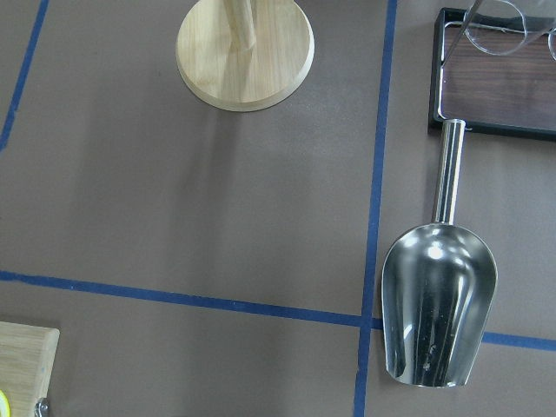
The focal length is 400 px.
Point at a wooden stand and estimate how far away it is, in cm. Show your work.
Position in the image: (244, 51)
Edge pixels: (176, 55), (313, 55)
Apparent size = 313 - 176 = 137 px
Actual size ≈ 14.8 cm
Distance from the camera = focal length × actual size / apparent size = 400 × 14.8 / 137 = 43.2 cm
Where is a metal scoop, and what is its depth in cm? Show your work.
Position in the image: (439, 271)
Edge pixels: (395, 242), (495, 268)
Apparent size = √((495 - 395)² + (268 - 242)²) = 103 px
Actual size ≈ 8.7 cm
Distance from the camera = focal length × actual size / apparent size = 400 × 8.7 / 103 = 33.8 cm
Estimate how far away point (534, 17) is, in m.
0.407
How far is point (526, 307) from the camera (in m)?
0.377
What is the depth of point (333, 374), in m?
0.371
